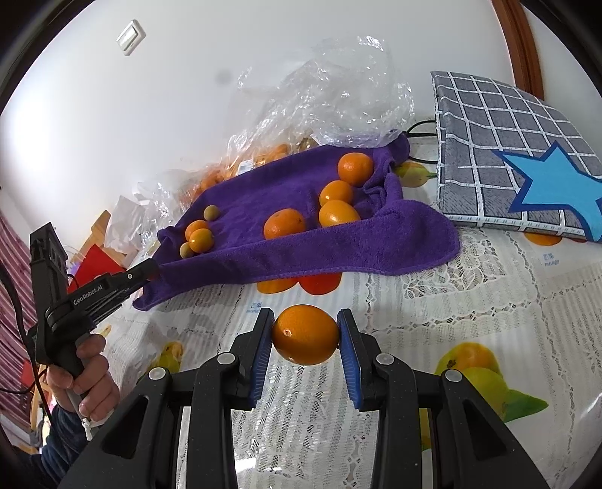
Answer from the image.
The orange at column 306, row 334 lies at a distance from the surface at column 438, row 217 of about 12.4 centimeters.
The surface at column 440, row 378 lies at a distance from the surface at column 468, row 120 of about 29.5 centimeters.
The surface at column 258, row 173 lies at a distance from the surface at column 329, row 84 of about 19.2 centimeters.
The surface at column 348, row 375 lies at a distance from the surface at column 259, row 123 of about 49.4 centimeters.
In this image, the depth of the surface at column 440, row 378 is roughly 6.5 centimeters.
